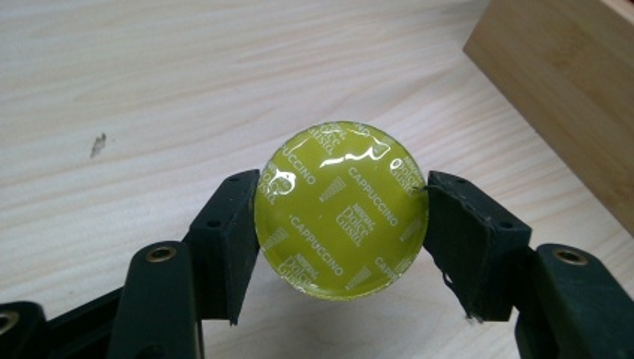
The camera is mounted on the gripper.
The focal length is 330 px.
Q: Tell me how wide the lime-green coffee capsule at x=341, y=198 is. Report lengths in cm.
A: 4.7 cm
